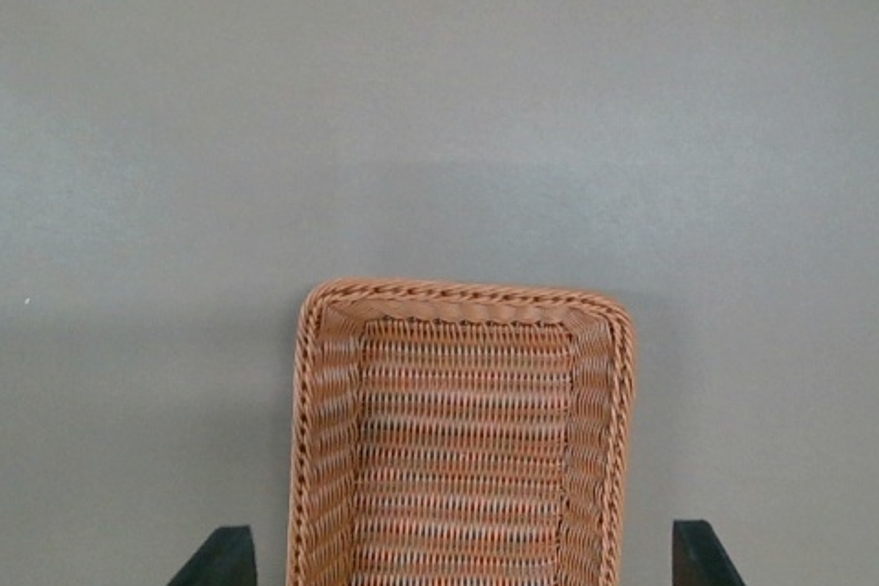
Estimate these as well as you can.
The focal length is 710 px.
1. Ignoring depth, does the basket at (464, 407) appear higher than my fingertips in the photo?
yes
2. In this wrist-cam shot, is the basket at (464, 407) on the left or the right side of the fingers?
left
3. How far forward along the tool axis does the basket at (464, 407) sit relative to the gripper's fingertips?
39.9 cm
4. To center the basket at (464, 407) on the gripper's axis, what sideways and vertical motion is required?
left: 2.4 cm, down: 9.1 cm
